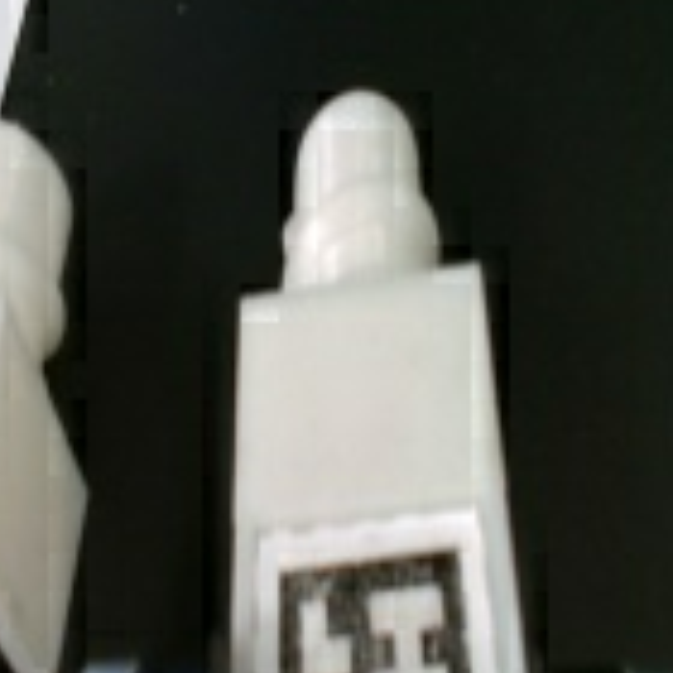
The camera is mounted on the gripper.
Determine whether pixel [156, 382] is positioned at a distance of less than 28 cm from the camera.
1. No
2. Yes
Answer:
2
